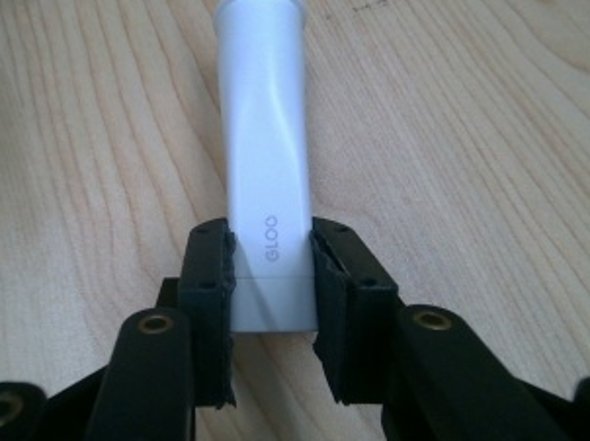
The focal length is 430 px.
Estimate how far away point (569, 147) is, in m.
0.131
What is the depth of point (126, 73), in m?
0.136
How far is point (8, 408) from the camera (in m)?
0.054
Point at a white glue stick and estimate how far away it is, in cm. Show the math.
Position in the image: (260, 12)
Opposite edges: (226, 161), (305, 158)
Size in pixels = √((305 − 226)² + (161 − 158)²) = 79 px
Physical size ≈ 1.7 cm
Distance = focal length × physical size ÷ size in pixels = 430 × 1.7 ÷ 79 = 9.3 cm
